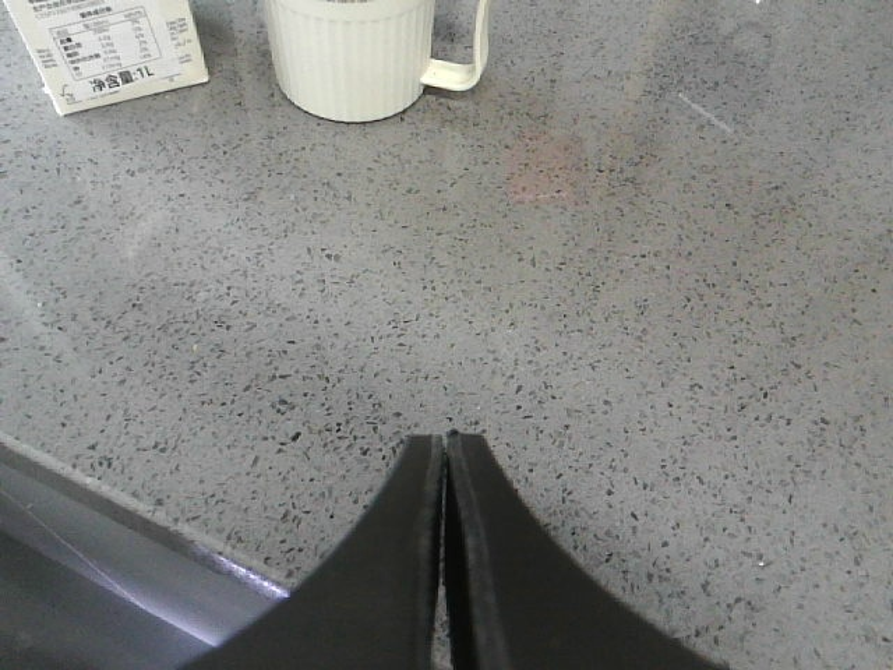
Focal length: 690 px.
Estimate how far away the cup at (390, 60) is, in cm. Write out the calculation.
Real size ~ 9.8 cm
Endpoints: (274, 60), (486, 60)
Apparent size = 486 - 274 = 212 px
Distance = focal length * real size / apparent size = 690 * 9.8 / 212 = 31.9 cm
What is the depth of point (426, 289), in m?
0.28
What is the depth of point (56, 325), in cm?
25.3
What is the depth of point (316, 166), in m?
0.31
